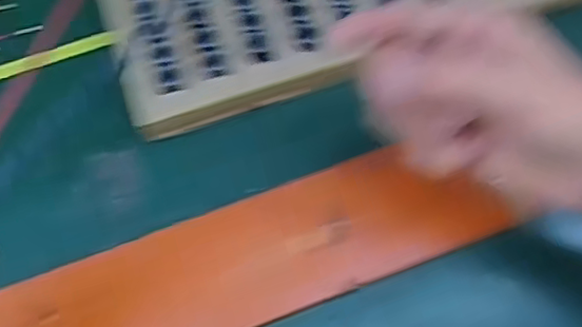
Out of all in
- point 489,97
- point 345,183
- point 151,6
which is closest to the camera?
point 489,97

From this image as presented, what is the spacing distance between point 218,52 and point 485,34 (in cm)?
17.8

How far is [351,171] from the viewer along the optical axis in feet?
1.269

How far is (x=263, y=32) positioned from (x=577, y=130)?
0.206m

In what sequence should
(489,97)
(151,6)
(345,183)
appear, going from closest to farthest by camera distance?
1. (489,97)
2. (345,183)
3. (151,6)

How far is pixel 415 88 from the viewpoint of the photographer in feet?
1.042

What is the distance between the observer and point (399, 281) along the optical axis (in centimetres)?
38.9

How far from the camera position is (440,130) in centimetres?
31.5

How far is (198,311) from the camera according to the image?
0.390m

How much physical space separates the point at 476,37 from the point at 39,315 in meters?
0.273

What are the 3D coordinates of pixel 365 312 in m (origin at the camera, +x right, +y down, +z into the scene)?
(0.043, 0.085, 0.386)

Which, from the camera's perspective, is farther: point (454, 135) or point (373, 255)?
point (373, 255)

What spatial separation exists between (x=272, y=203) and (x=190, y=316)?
0.081 metres

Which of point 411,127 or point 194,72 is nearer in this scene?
point 411,127

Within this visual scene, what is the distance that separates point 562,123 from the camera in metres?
0.295

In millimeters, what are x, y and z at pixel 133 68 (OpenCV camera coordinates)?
(-100, -61, 411)

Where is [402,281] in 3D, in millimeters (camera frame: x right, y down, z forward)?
(65, 68, 389)

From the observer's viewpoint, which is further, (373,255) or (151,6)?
(151,6)

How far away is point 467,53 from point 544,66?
0.035 meters

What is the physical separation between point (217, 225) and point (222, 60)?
104mm

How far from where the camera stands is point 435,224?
1.237 feet

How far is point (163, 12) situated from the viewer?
16.78 inches

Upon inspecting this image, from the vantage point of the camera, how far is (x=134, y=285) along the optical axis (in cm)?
38.5
